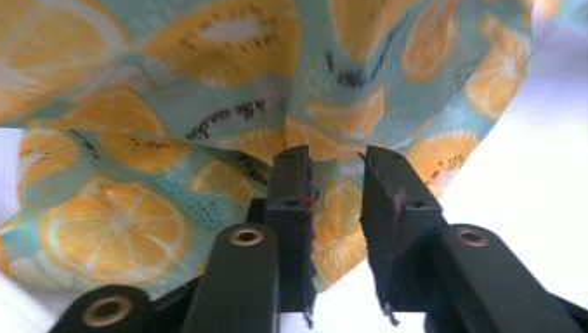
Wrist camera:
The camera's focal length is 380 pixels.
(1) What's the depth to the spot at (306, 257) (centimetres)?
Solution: 7.8 centimetres.
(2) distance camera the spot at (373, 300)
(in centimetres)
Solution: 15.1 centimetres.
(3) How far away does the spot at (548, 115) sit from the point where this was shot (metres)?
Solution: 0.216 metres.
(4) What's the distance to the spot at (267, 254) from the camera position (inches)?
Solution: 2.7 inches.
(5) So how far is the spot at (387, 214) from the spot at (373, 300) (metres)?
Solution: 0.084 metres.
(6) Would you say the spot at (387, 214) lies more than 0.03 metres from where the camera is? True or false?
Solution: True.
